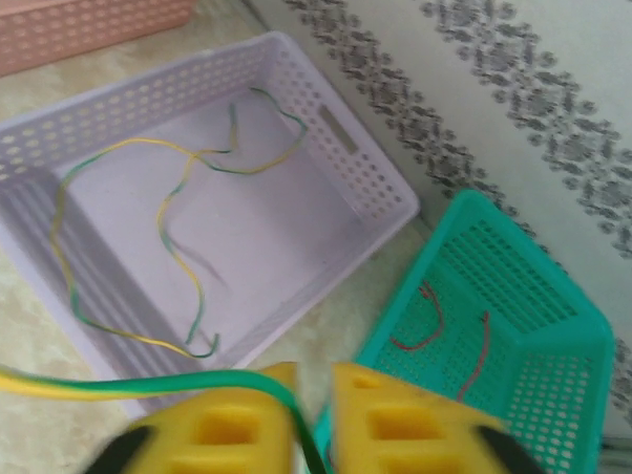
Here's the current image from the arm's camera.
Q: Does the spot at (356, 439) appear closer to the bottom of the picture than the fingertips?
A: Yes.
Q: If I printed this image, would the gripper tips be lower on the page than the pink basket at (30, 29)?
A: Yes.
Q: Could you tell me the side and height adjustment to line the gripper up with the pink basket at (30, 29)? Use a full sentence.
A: The end effector points straight at the pink basket at (30, 29) after shifting 251 millimeters left and 73 millimeters up.
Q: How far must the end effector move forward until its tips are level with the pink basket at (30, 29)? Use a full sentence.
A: Ignoring sideways offset, the pink basket at (30, 29) is ahead of the fingertips along the gripper's axis by 336 millimeters.
